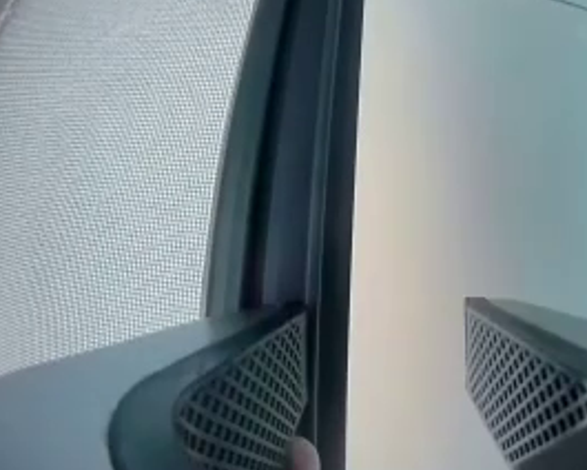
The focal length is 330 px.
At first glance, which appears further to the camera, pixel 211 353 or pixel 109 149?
pixel 109 149

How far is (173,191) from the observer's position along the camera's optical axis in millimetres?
205

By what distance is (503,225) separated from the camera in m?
0.188

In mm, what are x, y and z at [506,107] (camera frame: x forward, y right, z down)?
(193, 149, -87)

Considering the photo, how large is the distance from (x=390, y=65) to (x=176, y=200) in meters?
0.165

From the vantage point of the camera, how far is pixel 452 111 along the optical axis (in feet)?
0.642

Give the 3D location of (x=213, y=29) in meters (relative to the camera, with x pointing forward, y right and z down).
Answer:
(0.212, -0.063, -0.140)

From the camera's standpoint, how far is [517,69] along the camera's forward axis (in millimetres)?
194

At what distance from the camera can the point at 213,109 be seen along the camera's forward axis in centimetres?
20.7

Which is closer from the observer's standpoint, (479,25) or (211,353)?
(211,353)

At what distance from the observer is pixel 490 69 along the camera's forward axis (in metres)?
0.196

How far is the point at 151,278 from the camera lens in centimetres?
20.2

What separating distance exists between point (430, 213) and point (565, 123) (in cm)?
13.9

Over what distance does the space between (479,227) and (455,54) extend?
12.9cm

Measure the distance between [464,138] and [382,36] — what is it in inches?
3.75

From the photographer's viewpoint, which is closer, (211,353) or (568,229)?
(211,353)

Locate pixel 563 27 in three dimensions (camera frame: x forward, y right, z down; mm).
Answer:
(193, 234, -176)

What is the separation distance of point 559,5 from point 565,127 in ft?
0.450

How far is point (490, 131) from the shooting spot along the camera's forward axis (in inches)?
7.59

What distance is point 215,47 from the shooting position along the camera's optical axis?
211mm

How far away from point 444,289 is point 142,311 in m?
0.175
